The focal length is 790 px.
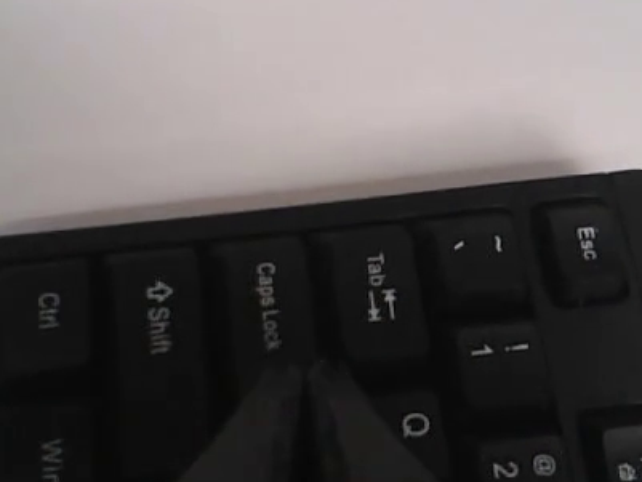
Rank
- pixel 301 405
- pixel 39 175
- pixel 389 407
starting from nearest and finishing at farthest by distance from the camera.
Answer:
pixel 301 405 → pixel 389 407 → pixel 39 175

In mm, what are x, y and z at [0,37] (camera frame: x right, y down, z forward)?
(-68, -43, 166)

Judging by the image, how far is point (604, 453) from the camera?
5.12 inches

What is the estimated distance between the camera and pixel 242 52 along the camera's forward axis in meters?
0.171

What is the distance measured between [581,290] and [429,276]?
26mm

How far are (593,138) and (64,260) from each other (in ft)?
0.367

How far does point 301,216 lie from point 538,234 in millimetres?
43

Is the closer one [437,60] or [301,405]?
[301,405]

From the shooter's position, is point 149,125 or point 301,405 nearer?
point 301,405

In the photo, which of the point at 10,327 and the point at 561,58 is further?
the point at 561,58

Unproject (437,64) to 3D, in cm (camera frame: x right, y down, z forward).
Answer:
(2.6, -3.9, 17.4)

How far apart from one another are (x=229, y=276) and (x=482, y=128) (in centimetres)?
6.8

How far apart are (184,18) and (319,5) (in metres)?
0.030

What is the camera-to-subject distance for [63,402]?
128 mm

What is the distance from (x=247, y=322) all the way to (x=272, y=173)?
40mm

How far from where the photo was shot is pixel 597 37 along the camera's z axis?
7.09 inches

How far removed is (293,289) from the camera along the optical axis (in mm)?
136

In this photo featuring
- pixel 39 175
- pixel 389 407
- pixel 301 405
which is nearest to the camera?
pixel 301 405

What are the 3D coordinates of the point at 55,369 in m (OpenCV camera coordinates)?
(-0.044, 0.021, 0.130)

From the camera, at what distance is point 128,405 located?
12.8cm

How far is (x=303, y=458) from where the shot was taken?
9.9 centimetres

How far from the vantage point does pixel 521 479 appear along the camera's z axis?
128mm

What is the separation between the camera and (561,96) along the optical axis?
0.175 m
